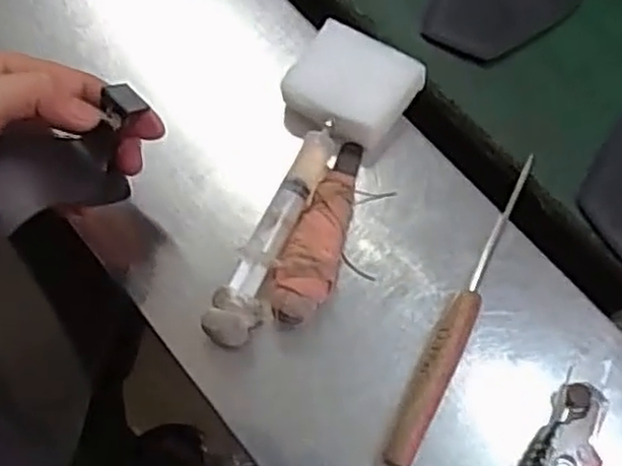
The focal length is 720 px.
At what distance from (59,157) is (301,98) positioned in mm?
142

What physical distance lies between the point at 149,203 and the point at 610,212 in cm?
27.5

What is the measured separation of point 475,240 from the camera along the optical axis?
0.412 m

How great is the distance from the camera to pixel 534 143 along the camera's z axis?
463mm

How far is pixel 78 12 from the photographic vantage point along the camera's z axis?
0.476 metres

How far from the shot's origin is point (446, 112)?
46.9 cm

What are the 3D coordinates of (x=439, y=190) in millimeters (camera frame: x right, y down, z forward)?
(75, -25, 427)

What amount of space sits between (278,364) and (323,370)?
0.024 m

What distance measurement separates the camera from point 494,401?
0.382m

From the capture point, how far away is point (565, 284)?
40.8 cm

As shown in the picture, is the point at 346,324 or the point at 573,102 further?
the point at 573,102

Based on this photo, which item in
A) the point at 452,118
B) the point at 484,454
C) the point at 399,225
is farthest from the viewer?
the point at 452,118

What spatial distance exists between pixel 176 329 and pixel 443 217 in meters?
0.165

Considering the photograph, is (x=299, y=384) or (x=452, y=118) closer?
(x=299, y=384)

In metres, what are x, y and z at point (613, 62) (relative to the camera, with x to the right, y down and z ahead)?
(0.197, -0.111, 0.486)

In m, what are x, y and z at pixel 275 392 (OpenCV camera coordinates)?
(-0.019, 0.085, 0.382)

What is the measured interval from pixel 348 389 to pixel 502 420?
8.1 centimetres

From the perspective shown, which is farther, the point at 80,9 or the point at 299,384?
the point at 80,9

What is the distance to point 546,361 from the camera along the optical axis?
15.36 inches

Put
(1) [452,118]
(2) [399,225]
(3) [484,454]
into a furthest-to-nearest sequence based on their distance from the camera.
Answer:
1. (1) [452,118]
2. (2) [399,225]
3. (3) [484,454]

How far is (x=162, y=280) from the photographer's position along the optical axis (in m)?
0.413

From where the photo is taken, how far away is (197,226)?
419mm

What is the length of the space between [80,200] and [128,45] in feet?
0.576
